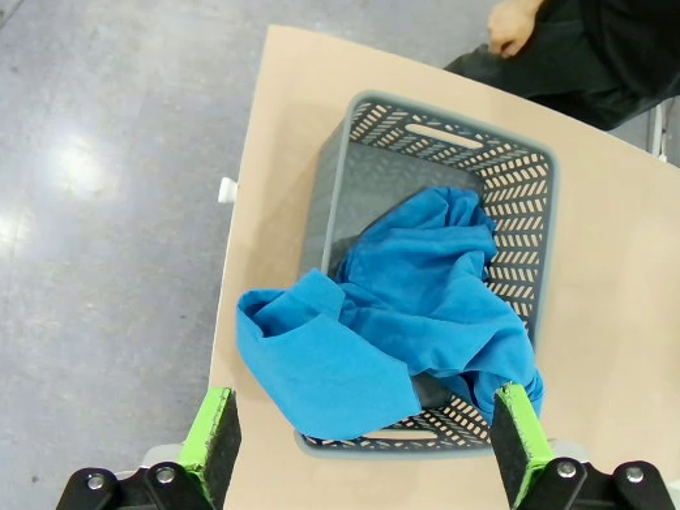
So how far away from us is the spot at pixel (230,118) in this picture?
1309 millimeters, roughly.
Depth to the spot at pixel (277,60), please.
472 millimeters, roughly.
From where this photo was taken, how far away is the spot at pixel (368,178)?
Estimated at 500 millimeters.
Straight-line distance, the spot at pixel (354,243) to the spot at pixel (145,202)?
Looks like 941 millimeters.
what depth is the spot at pixel (30,390) at
Looks like 1137 millimeters.
